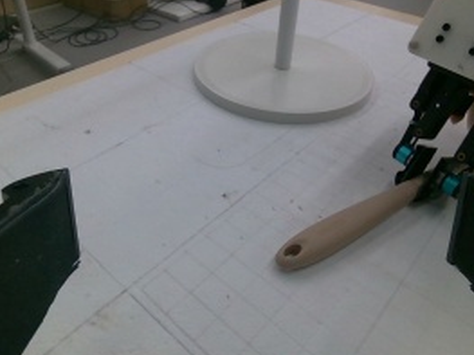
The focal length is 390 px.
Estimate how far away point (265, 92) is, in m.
0.415
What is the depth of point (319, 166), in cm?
34.4
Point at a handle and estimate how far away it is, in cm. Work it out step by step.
Pixel: (328, 236)
Opposite edges: (344, 209), (358, 238)
Apparent size = sqrt((358 - 344)**2 + (238 - 209)**2) = 32 px
True size ~ 2.2 cm
Distance from the camera = focal length * true size / apparent size = 390 * 2.2 / 32 = 26.8 cm
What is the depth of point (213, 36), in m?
0.559
